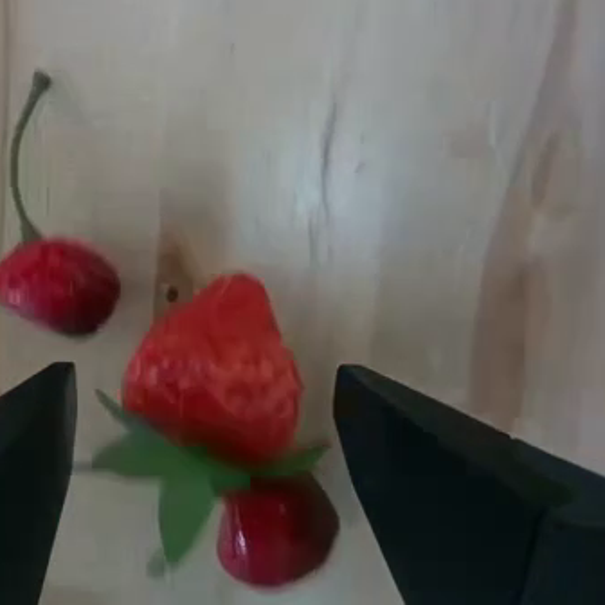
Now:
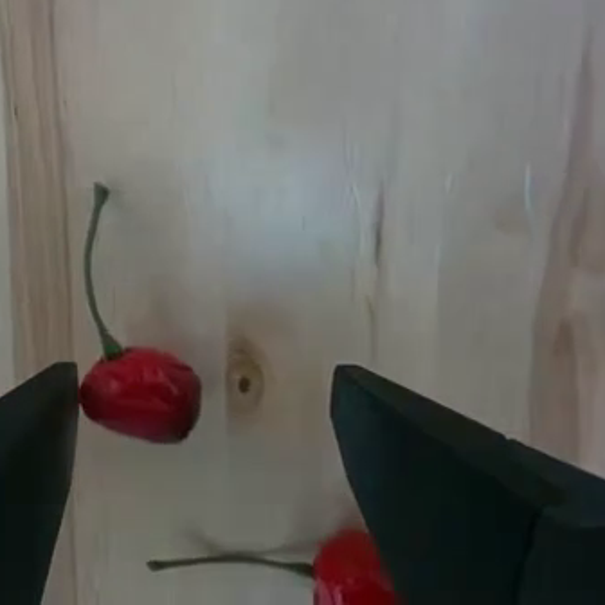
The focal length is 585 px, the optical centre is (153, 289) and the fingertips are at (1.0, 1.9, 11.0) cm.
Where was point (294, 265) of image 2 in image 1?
[235, 173]
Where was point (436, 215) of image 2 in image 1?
[392, 136]
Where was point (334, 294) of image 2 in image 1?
[275, 208]
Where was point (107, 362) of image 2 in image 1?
[24, 249]
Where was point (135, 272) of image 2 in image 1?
[69, 166]
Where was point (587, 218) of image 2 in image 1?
[554, 160]
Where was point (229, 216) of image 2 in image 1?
[171, 120]
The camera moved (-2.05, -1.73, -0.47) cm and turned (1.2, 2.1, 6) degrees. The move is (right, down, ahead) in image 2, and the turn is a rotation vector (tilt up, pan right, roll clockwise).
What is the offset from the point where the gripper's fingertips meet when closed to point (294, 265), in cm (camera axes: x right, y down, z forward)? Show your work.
Match in image 1: (235, 173)
Lens distortion: small
Without the rotation = (235, 173) rotated by (-1.2, -2.1, -6) degrees = (201, 179)
Parallax in x = 201 - 294 = -93 px
Pixels from centre = 201 - 153 = 48 px
Depth = (focal length * move right - pixels from centre * move ahead) / parallax = (585 * (-2.05) - 48 * (-0.47)) / (-93) = (-1199.25 - (-22.56)) / (-93) = -1176.69 / (-93) = 12.7 cm
Right of the camera = (x - centre x) * depth / focal length = (294 - 153) * 12.7 / 585 = 3.1 cm
Down from the camera = (y - centre y) * depth / focal length = (265 - 289) * 12.7 / 585 = -0.5 cm
From the fingertips = (right, down, depth) - fingertips = (3.1, -0.5, 12.7) - (1.0, 1.9, 11.0) = (2.1, -2.4, 1.7) cm
Between the fingers? no
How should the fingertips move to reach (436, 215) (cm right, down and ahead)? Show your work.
Match in image 1: (392, 136)
Lens distortion: small
Without the rotation = (392, 136) rotated by (-1.2, -2.1, -6) degrees = (350, 128)
Parallax in y = 128 - 215 = -87 px
Pixels from centre = 128 - 289 = -161 px
Depth = (focal length * move down - pixels from centre * move ahead) / parallax = (585 * (-1.73) - (-161) * (-0.47)) / (-87) = (-1012.05 - 75.67) / (-87) = -1087.72 / (-87) = 12.5 cm
Right of the camera = (x - centre x) * depth / focal length = (436 - 153) * 12.5 / 585 = 6.0 cm
Down from the camera = (y - centre y) * depth / focal length = (215 - 289) * 12.5 / 585 = -1.6 cm
From the fingertips = (right, down, depth) - fingertips = (6.0, -1.6, 12.5) - (1.0, 1.9, 11.0) = (5.0, -3.5, 1.5) cm
Between the fingers? no
